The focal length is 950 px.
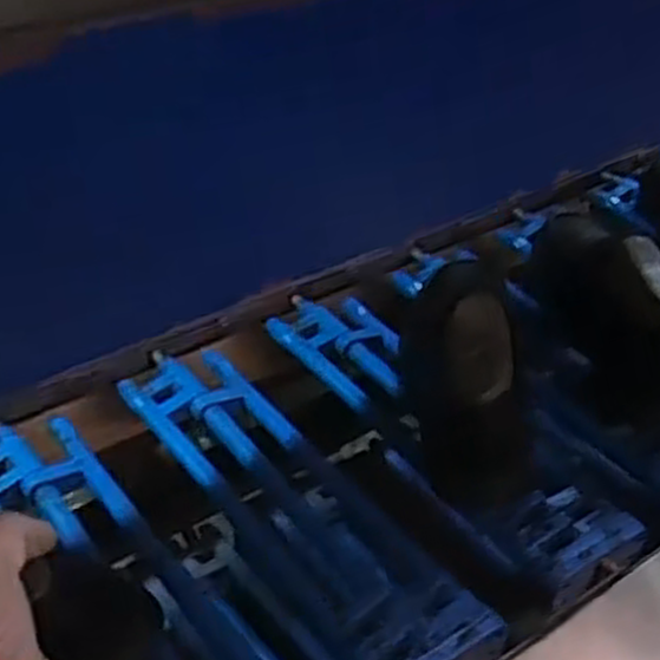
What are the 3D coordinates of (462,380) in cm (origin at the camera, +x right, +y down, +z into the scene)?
(9.6, 3.7, 68.1)

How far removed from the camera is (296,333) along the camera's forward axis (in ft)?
2.82

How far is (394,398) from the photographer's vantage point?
0.81 m

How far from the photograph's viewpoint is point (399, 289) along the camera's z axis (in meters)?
0.97

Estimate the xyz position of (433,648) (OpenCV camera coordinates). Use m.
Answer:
(0.065, 0.204, 0.582)

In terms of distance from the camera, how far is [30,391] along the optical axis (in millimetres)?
808

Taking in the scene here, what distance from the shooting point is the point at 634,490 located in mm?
732

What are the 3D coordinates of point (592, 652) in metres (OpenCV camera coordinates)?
(0.160, 0.198, 0.548)

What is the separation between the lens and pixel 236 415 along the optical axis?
801mm

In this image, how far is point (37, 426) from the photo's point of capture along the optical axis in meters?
0.80

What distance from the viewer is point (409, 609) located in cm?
60.8

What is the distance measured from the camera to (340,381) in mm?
816

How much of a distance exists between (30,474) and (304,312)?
11.31 inches

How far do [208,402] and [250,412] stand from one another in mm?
38
